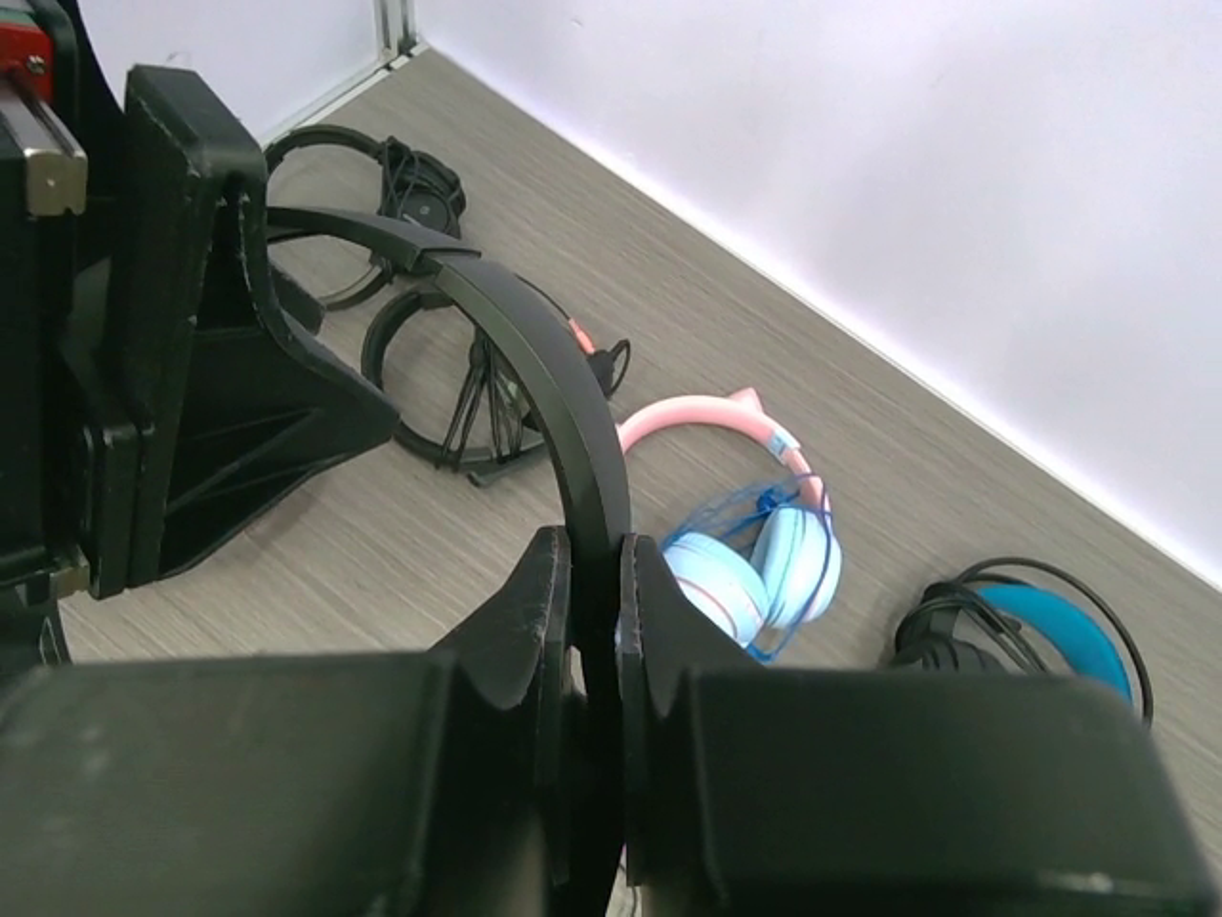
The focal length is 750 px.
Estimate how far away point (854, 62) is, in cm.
54.1
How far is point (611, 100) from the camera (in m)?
0.693
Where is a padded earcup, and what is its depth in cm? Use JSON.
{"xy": [715, 574], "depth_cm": 50.8}
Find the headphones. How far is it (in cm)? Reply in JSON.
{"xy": [1003, 602], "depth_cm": 58.0}
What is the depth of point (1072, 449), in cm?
66.7
